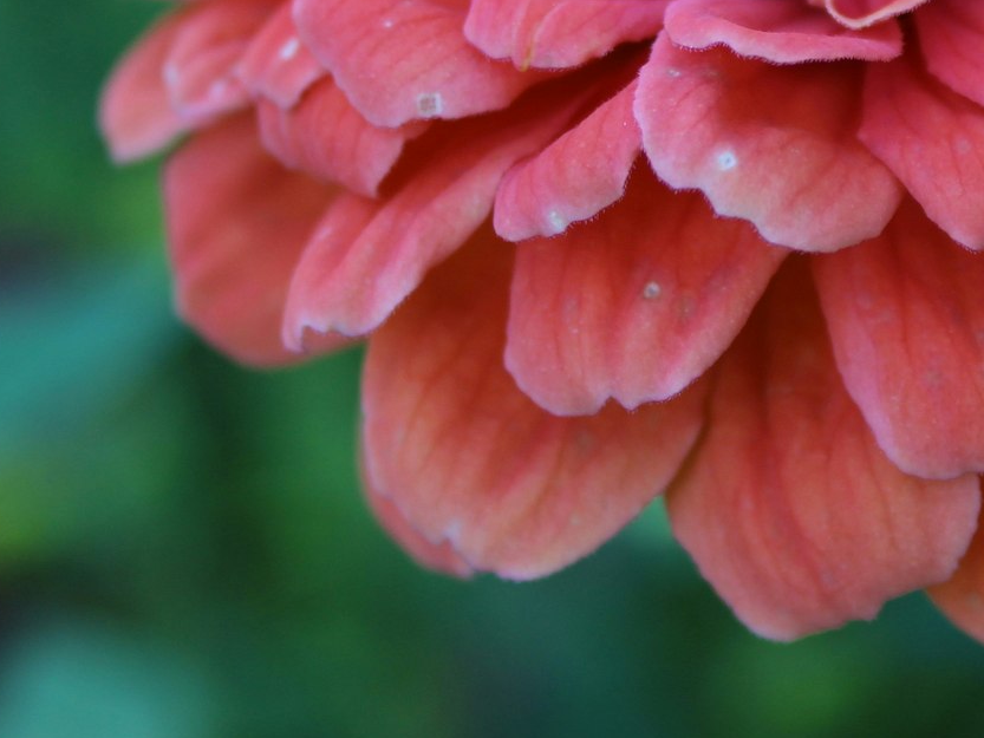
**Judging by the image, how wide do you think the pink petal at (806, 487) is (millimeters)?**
15 millimeters

